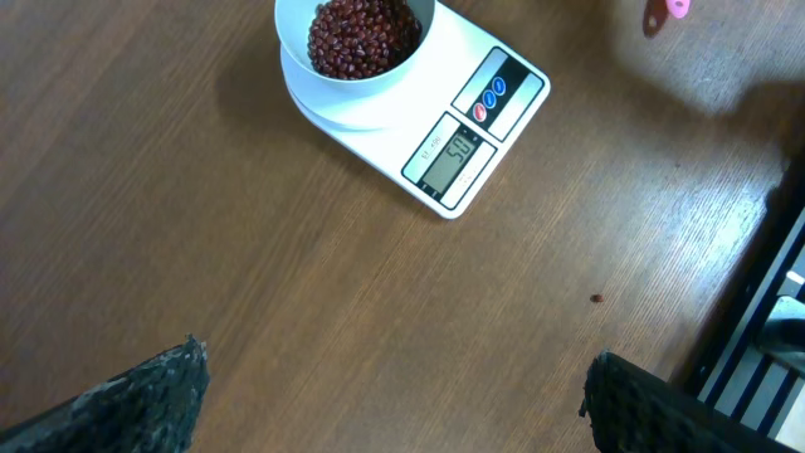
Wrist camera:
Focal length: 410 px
Query: Which way should I jog the tool to line it up with the scale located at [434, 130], left or right?
Result: Right
Query: Which way should I jog the tool to line it up with the white bowl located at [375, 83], left or right?
Result: Left
Query: How far must the jaws travel forward to reach the level of the scale?
Result: 277mm
Query: Based on the wrist camera, what up or down move of the end effector aligns it with the white bowl?
Result: Up 34mm
Query: Estimate how much forward motion is left before the fingertips come level with the white bowl.
Result: 246mm
